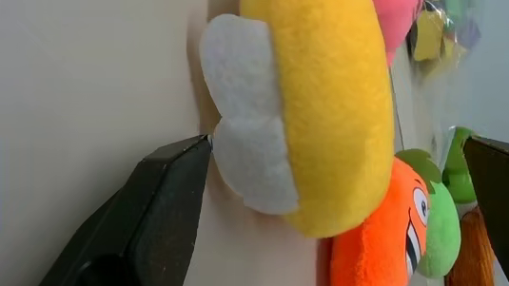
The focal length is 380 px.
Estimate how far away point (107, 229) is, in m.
0.062
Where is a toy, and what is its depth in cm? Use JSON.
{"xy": [297, 75], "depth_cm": 10.8}
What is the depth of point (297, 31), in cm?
10.7
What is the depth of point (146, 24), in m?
0.102
